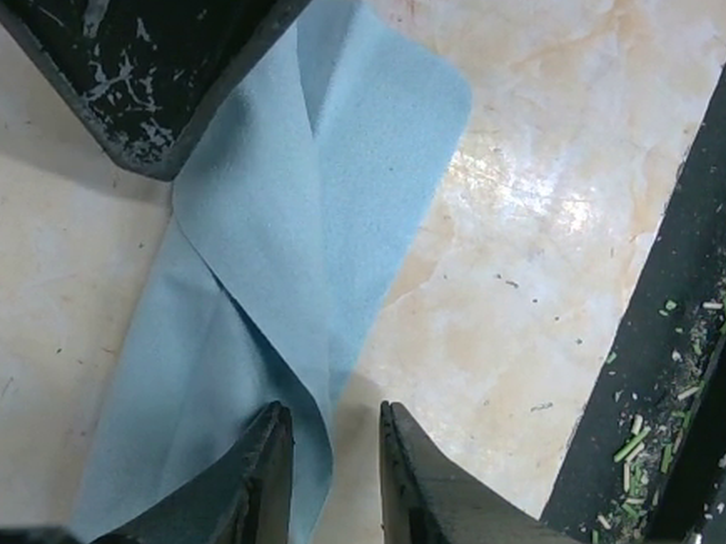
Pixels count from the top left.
(1) Give the straight-line distance between the light-blue cloth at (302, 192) and the tool tip.
Solution: 5.2cm
